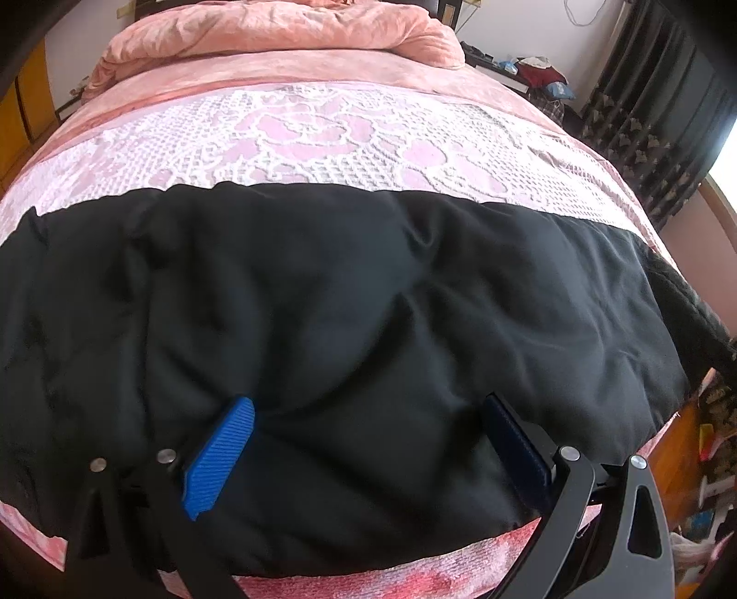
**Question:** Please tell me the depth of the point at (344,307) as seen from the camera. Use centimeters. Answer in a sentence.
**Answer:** The depth of the point at (344,307) is 11.2 centimeters.

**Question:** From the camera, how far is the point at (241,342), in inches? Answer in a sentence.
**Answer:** The estimated depth of the point at (241,342) from the camera is 4.0 inches.

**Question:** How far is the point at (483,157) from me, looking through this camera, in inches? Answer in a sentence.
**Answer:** The depth of the point at (483,157) is 10.8 inches.

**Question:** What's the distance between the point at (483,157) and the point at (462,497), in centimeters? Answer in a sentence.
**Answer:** The 3D distance between the point at (483,157) and the point at (462,497) comes to 32.8 centimeters.

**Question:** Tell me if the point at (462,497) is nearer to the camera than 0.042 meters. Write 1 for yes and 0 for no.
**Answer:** 0

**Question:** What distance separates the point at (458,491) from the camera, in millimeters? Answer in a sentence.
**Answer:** The z-distance from the camera to the point at (458,491) is 87 millimeters.

